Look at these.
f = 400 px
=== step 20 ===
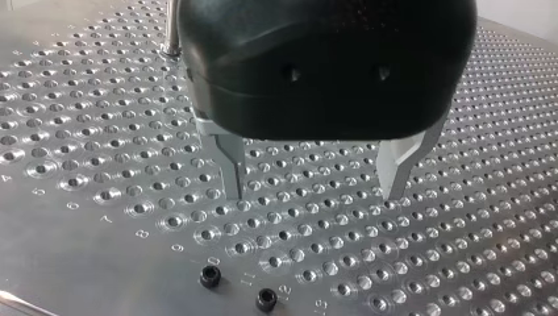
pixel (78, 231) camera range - 202 mm.
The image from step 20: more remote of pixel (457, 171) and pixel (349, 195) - Pixel (457, 171).
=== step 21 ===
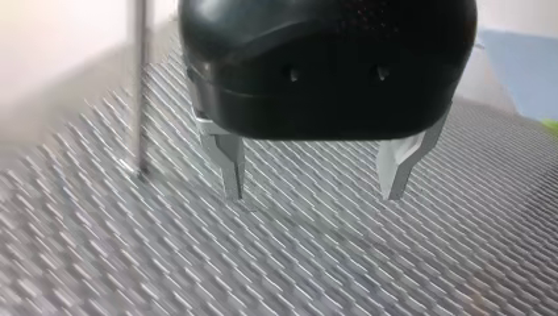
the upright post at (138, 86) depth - 287 mm.
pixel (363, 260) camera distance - 305 mm.
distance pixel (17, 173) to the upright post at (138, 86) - 109 mm.
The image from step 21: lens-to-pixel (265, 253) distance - 285 mm.
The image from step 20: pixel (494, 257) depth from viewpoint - 264 mm.
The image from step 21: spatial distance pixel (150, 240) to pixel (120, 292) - 45 mm.
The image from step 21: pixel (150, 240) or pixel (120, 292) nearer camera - Pixel (120, 292).
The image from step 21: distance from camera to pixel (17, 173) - 291 mm.
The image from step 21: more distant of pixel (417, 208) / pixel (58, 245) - Pixel (417, 208).
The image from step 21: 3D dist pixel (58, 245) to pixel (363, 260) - 209 mm.
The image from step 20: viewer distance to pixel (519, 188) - 330 mm.
